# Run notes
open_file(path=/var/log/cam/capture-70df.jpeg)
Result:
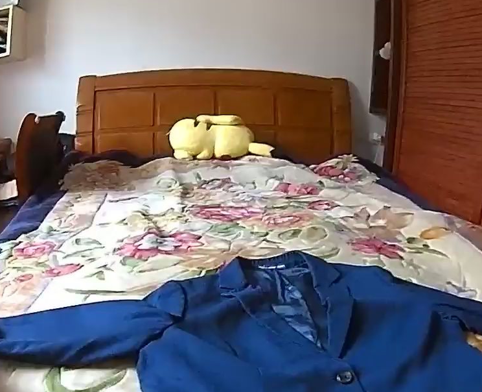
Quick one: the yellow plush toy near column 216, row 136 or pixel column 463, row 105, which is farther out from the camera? The yellow plush toy near column 216, row 136.
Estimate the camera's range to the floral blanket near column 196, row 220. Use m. 1.1 m.
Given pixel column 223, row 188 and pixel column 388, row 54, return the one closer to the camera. Pixel column 223, row 188.
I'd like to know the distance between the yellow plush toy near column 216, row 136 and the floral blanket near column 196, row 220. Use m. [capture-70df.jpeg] 0.8 m.
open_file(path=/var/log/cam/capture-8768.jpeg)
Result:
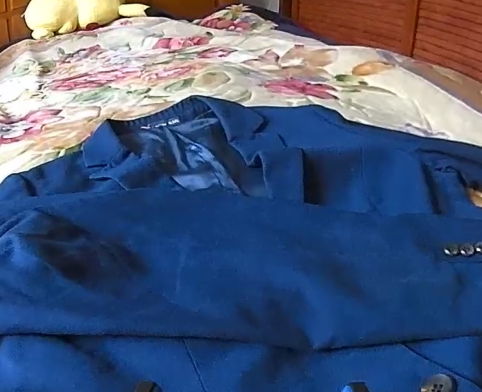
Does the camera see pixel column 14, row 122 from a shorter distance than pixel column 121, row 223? No.
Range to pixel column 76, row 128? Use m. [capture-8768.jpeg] 0.6 m.
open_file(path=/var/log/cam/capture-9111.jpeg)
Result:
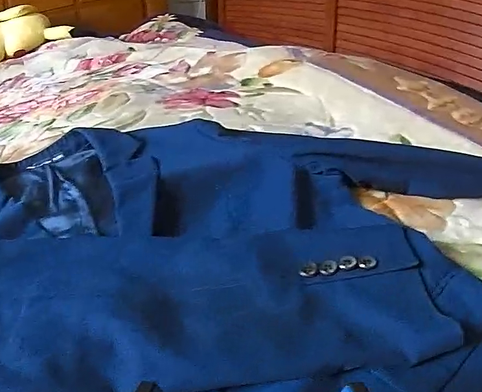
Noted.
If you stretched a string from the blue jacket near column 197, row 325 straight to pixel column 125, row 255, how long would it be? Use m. 0.1 m.
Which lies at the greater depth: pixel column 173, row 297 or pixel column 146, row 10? Pixel column 146, row 10.
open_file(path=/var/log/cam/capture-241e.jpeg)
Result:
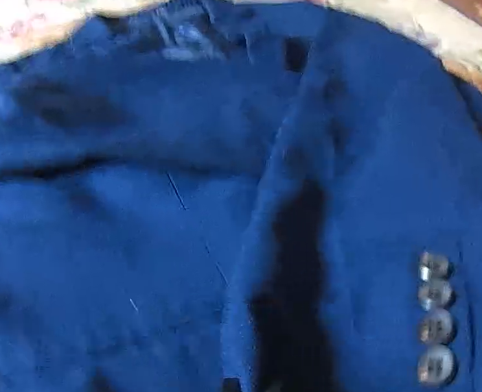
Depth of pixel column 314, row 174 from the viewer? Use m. 0.2 m.
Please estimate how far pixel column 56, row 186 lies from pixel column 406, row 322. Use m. 0.2 m.
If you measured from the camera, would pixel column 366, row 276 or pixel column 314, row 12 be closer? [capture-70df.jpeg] Pixel column 366, row 276.
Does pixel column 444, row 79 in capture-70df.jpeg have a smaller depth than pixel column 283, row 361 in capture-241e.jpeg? No.
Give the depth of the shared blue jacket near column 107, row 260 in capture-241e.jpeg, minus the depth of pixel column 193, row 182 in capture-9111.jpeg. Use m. -0.2 m.
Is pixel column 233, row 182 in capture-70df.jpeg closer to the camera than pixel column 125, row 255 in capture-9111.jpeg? No.
